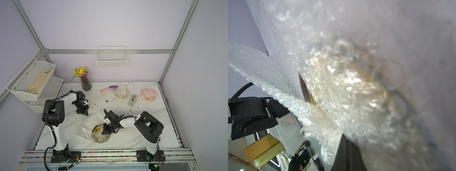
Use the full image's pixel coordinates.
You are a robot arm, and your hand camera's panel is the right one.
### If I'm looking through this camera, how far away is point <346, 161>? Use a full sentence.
The camera is separated from point <346, 161> by 2.5 inches.

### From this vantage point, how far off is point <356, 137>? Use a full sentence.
The image puts point <356, 137> at a depth of 3.0 inches.

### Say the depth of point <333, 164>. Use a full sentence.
Looking through the camera, point <333, 164> is about 2.4 inches away.

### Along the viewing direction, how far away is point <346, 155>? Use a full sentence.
The image puts point <346, 155> at a depth of 2.7 inches.

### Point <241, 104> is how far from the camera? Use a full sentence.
The image puts point <241, 104> at a depth of 9.2 inches.

